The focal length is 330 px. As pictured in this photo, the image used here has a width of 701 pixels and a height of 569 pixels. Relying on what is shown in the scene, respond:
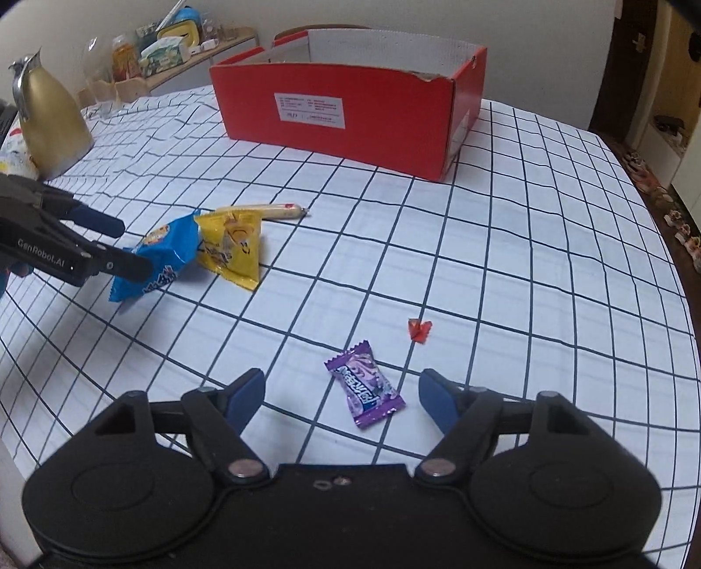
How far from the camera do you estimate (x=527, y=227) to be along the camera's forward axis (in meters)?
0.251

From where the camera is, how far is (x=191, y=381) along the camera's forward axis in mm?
192

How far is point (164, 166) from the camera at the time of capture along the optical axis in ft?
1.182

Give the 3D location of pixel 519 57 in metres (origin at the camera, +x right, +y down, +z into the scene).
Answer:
(0.596, -0.819, 0.756)

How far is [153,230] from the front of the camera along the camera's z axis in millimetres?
285

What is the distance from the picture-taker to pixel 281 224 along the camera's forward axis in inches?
10.57

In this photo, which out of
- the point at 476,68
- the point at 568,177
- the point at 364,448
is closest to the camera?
the point at 364,448

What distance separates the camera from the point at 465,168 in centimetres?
30.4

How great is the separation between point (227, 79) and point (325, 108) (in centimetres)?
13.0

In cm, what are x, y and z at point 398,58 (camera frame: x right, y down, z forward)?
(7.9, -34.3, 37.0)

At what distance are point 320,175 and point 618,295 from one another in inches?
11.86

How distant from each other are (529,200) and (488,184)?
45 millimetres

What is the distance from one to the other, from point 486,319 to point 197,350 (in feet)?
0.645

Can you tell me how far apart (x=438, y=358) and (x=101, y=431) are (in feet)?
0.579

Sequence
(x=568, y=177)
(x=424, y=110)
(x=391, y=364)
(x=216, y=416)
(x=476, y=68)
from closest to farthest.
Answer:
(x=216, y=416), (x=391, y=364), (x=424, y=110), (x=476, y=68), (x=568, y=177)

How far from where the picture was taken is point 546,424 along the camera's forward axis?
6.7 cm

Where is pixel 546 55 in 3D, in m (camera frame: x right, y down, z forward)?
(0.683, -0.820, 0.703)

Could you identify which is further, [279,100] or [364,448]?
[279,100]

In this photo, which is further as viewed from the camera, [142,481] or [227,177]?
[227,177]

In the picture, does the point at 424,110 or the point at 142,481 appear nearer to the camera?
the point at 142,481

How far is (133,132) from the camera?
0.468 metres

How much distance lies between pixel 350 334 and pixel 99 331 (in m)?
0.210

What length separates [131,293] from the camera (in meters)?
0.228
